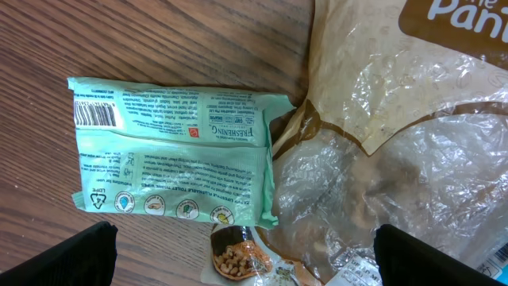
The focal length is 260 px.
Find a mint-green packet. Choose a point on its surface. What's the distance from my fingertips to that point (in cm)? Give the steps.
Where the fingertips would meet: at (251, 236), depth: about 9.5 cm
Mint-green packet: at (175, 141), depth: about 13.3 cm
Forward = object depth - fingertip depth = 13.3 - 9.5 = 3.8 cm
Right of the fingertips: about -3.9 cm
Down from the fingertips: about -3.5 cm
Distance = sqrt(forward^2 + right^2 + down^2) = sqrt(3.8^2 + (-3.9)^2 + (-3.5)^2) = 6.5 cm
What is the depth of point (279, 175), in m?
0.13
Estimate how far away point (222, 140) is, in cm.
12.6
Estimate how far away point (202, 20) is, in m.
0.14
